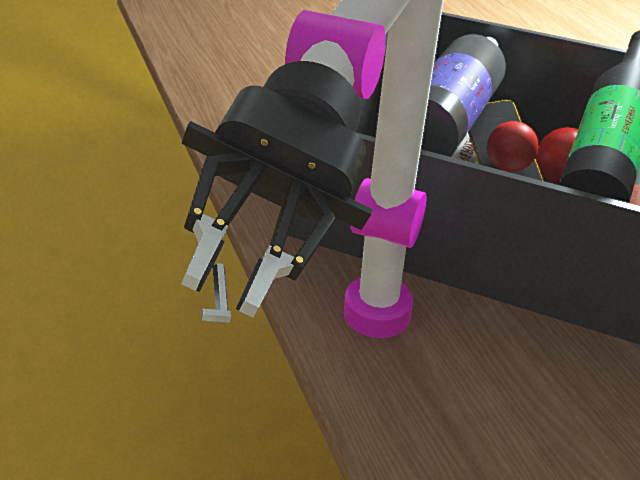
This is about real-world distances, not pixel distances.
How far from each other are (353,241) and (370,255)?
150mm

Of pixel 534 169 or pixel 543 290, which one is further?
pixel 534 169

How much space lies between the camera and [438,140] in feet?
3.11

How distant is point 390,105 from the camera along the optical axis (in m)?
0.76

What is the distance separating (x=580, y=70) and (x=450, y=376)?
0.55m

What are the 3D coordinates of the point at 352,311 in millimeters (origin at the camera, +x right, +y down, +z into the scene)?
(36, 79, 904)

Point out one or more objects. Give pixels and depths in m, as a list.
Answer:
- hex key (220, 298): 0.459 m

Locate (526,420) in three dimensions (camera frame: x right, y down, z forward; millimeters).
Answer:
(209, 183, 829)

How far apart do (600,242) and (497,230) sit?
0.11 metres

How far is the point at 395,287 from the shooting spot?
35.07 inches

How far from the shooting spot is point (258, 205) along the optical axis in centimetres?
110.4

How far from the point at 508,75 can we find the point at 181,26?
656 mm

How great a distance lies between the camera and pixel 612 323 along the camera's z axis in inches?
36.28

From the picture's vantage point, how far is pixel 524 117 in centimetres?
125.4

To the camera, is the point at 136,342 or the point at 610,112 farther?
the point at 136,342

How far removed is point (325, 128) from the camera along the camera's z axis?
0.55 m

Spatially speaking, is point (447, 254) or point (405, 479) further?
point (447, 254)

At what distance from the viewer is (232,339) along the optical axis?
1858mm
